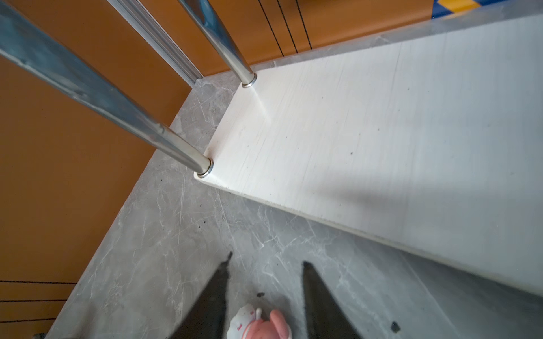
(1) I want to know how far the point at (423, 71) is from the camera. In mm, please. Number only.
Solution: 179
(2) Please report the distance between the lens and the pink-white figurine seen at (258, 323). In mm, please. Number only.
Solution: 191
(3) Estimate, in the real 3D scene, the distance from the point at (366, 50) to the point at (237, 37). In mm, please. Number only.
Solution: 355
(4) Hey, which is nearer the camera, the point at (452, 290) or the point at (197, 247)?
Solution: point at (452, 290)
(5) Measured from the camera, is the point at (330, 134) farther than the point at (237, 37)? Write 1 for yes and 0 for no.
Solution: 0
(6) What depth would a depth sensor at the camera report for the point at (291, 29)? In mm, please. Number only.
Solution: 406
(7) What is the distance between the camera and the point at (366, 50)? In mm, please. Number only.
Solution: 225
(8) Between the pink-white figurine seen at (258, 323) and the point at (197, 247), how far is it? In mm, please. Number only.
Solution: 153
